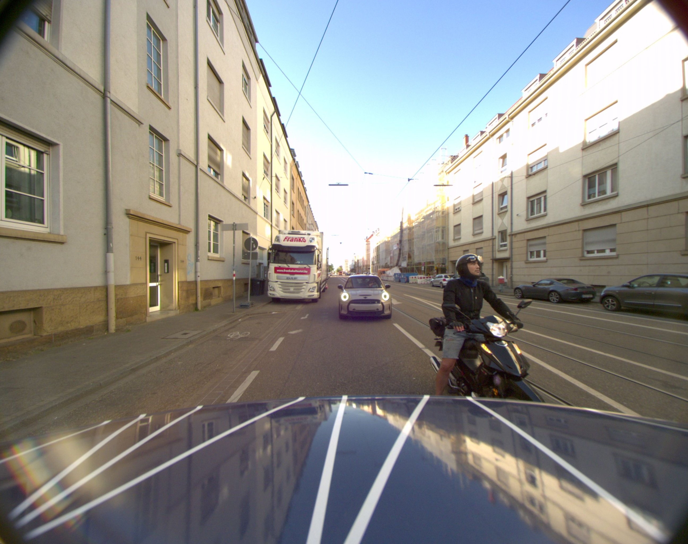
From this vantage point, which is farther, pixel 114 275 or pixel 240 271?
pixel 240 271

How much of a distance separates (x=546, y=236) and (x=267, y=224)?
20.2 metres

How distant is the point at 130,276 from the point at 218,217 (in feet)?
17.6

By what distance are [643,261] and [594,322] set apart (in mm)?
7453

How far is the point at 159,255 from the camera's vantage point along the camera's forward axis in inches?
307

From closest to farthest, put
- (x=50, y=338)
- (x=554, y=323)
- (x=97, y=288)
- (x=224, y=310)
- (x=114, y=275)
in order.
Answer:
(x=50, y=338) → (x=97, y=288) → (x=114, y=275) → (x=554, y=323) → (x=224, y=310)

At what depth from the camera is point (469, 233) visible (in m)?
26.4

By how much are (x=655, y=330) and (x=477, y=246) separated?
19.2 meters

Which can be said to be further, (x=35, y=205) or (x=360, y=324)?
(x=360, y=324)

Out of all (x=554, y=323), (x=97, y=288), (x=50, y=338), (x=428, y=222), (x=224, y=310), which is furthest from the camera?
(x=428, y=222)

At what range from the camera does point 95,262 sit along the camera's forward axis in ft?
17.5

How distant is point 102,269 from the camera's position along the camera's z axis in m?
5.40

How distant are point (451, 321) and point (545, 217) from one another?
19905mm

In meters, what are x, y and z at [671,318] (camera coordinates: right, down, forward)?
(11.63, 1.57, 8.62)

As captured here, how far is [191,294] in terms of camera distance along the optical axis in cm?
875

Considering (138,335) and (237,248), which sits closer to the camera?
(138,335)

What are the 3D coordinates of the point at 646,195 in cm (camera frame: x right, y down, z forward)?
(1423, -375, 1141)

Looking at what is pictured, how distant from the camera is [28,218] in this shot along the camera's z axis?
463cm

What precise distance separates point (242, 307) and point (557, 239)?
19.6m

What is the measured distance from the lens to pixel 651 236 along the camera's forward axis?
443 inches

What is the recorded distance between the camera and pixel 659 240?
11.0 metres

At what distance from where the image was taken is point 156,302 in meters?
7.78

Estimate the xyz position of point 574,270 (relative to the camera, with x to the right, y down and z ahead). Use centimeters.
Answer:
(1408, -24, 1484)
